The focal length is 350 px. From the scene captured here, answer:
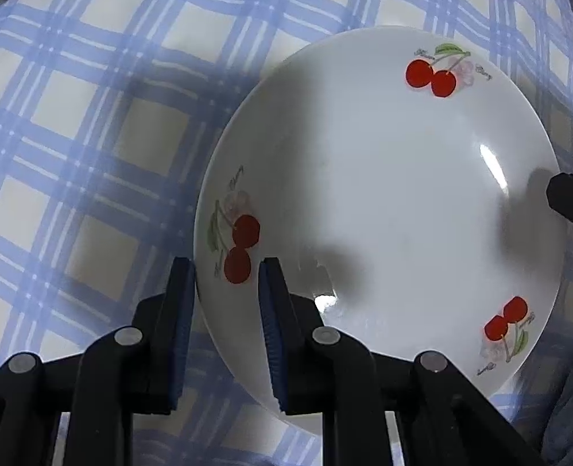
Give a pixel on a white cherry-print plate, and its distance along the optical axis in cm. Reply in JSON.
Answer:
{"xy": [383, 207], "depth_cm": 15.6}

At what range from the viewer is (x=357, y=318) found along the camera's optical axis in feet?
0.503

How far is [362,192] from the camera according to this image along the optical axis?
0.155 m

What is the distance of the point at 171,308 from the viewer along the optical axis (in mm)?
91

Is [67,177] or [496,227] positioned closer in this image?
[67,177]

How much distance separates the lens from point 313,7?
153mm

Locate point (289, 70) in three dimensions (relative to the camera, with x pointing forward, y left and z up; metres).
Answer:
(0.127, -0.002, 0.062)

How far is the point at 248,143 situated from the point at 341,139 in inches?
1.76

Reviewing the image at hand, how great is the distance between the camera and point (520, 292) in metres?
0.159

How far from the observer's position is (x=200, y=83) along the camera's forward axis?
0.144 meters

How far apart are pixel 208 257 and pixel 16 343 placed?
11.1 cm

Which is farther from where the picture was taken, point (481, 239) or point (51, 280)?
point (481, 239)

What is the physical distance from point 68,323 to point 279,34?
0.167 metres

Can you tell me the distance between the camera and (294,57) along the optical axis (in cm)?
12.5

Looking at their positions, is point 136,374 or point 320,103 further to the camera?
point 320,103

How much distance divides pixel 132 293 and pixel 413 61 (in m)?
0.161

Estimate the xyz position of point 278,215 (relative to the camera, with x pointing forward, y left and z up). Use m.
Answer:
(0.145, 0.003, 0.007)

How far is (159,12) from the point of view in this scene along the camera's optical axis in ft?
0.460
